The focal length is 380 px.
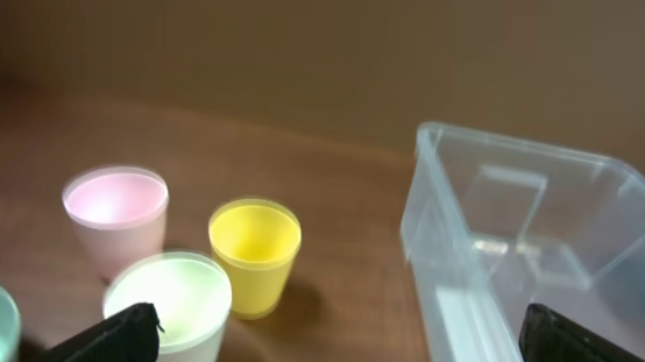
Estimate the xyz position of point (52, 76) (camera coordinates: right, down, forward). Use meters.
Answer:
(-0.436, -0.170, 0.633)

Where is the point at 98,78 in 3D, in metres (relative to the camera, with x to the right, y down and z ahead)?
(-0.360, -0.165, 0.627)

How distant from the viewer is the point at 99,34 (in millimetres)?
588

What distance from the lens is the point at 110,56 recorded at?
0.605 metres

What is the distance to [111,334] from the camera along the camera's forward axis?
78mm

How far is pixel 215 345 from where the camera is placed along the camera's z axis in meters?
0.258

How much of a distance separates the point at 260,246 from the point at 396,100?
0.352 meters

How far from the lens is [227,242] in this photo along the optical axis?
0.350 meters

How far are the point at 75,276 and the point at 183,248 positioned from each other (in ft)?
0.314

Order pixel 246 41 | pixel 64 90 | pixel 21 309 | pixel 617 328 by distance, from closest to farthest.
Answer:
pixel 21 309
pixel 617 328
pixel 246 41
pixel 64 90

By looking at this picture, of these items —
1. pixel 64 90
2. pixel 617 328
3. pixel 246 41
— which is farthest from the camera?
pixel 64 90

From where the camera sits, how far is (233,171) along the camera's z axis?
529 mm

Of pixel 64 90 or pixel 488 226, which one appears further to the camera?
pixel 64 90

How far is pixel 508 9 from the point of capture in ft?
1.687

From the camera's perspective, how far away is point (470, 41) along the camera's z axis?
54.3 centimetres

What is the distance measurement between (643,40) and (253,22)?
1.847ft

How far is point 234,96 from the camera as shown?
0.623 meters

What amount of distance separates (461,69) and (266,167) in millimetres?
329

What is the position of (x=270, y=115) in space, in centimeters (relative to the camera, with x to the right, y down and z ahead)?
(-8.5, -10.8, 63.8)

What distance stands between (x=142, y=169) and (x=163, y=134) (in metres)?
0.094

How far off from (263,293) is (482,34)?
0.469 m

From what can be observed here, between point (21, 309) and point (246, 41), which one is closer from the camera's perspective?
point (21, 309)

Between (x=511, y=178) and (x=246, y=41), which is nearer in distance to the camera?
(x=511, y=178)
